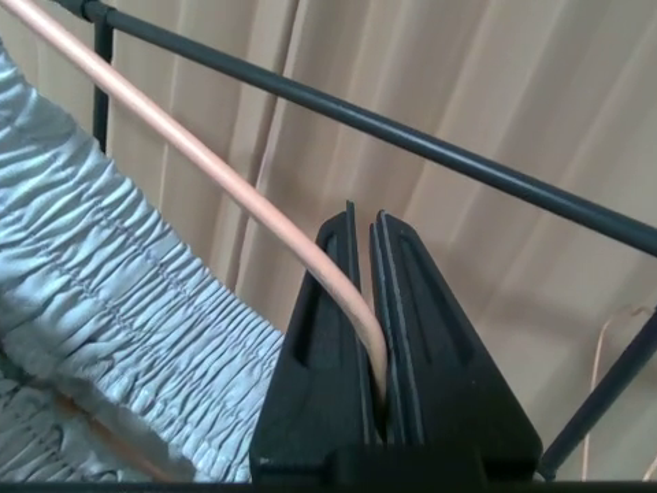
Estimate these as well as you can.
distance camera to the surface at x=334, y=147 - 73.3 cm
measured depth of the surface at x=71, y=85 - 88.1 cm
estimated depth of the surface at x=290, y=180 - 78.2 cm
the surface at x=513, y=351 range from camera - 77.2 cm
